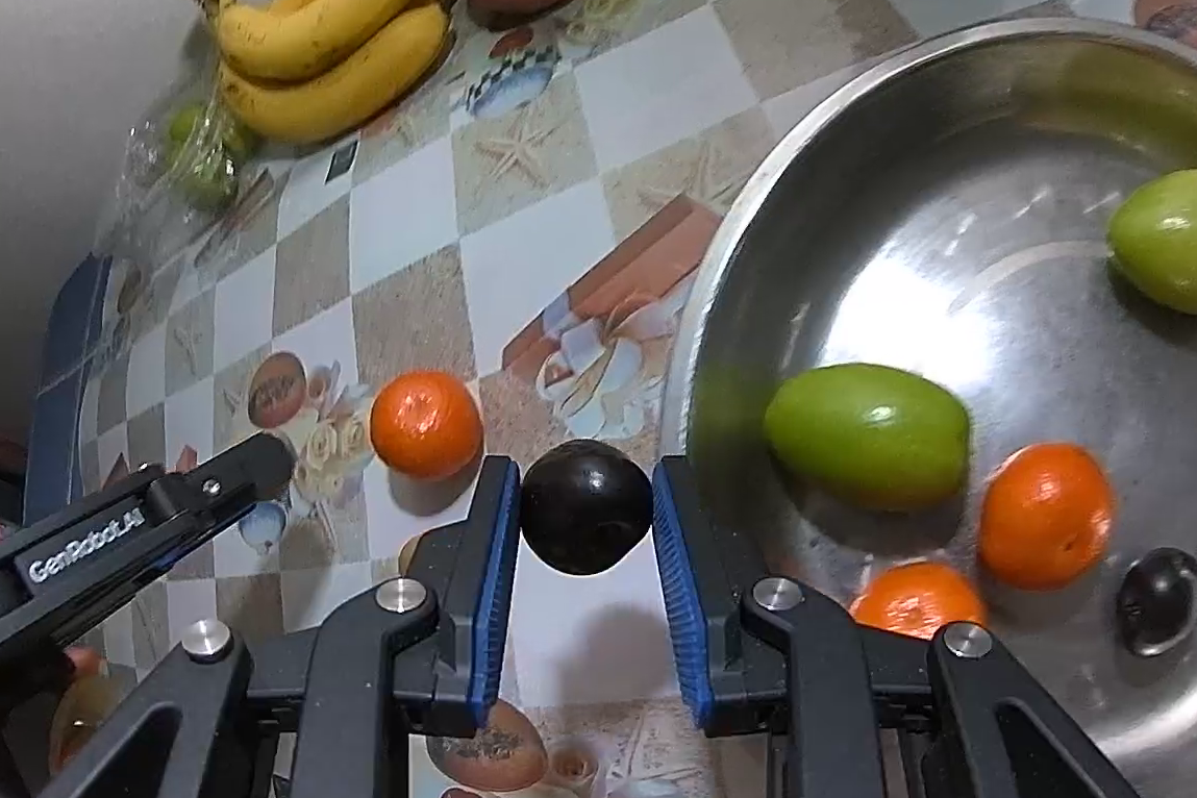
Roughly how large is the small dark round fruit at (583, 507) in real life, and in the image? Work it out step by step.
Physical size ≈ 2.5 cm
Opposite edges: (536, 460), (627, 551)
Size in pixels = √((627 − 536)² + (551 − 460)²) = 129 px
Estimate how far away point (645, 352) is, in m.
0.211
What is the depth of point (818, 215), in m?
0.177
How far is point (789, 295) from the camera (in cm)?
17.9
